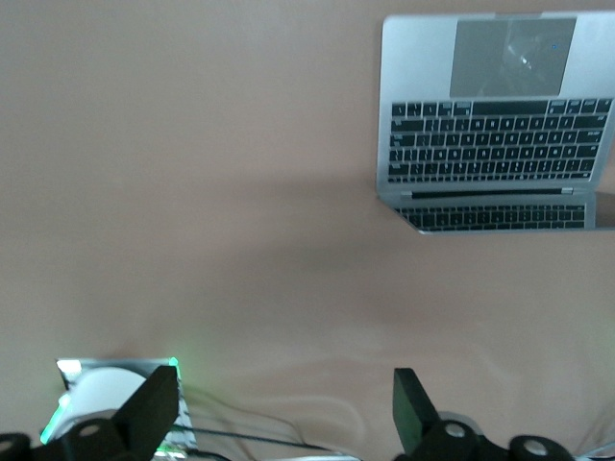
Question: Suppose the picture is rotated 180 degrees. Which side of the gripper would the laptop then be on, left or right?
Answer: Left.

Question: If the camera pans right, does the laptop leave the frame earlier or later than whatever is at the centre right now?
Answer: Later.

